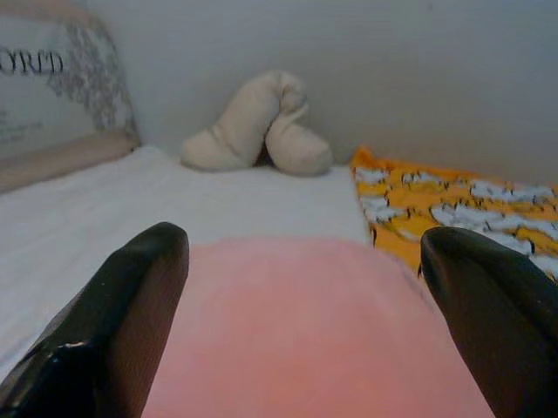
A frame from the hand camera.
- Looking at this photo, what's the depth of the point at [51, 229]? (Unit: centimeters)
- 64.4cm.
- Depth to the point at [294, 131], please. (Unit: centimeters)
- I'd estimate 104.0cm.
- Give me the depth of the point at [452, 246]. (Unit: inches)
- Approximately 3.5in.
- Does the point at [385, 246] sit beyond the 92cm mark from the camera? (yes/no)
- no
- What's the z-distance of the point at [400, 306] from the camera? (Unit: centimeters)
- 23.2cm or so.
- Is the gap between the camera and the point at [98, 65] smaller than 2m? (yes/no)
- yes
